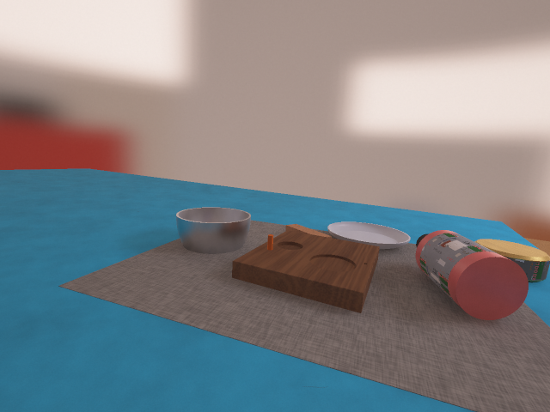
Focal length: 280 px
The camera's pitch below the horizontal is 10 deg.
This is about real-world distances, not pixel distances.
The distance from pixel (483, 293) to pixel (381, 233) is 11.1 inches.
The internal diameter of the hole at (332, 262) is 2.1 inches.
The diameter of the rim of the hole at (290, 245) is 1.4 inches.
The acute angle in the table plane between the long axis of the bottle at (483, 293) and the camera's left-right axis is 85 deg.
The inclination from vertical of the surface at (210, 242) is 14 deg.
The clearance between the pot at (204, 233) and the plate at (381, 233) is 5.7 inches.
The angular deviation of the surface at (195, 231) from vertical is 6 deg.
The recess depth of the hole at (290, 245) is 0.2 inches.
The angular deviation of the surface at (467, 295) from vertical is 0 deg.
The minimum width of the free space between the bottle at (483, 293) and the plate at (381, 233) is 1.7 inches.
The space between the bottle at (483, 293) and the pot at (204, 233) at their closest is 9.0 inches.
